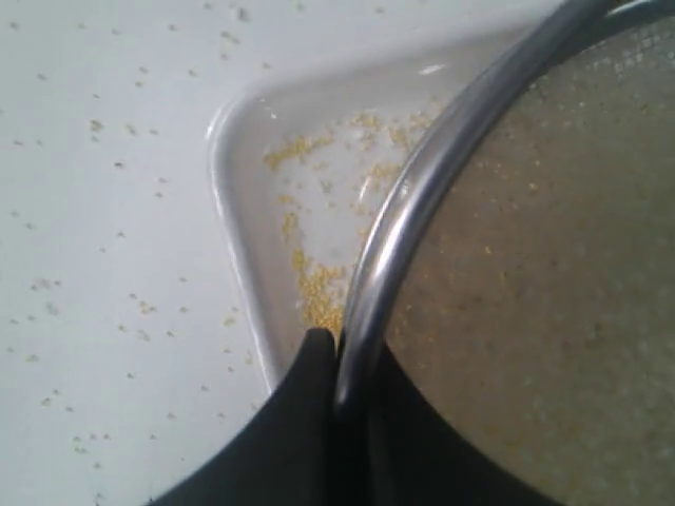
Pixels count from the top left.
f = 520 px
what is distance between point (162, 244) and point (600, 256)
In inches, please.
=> Estimated: 5.6 inches.
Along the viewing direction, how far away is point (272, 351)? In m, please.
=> Estimated at 0.175 metres.
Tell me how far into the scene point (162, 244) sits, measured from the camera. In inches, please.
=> Its depth is about 6.9 inches.
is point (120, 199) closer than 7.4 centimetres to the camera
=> No.
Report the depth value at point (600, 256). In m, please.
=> Somewhere near 0.167 metres.
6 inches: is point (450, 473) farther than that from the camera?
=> No.
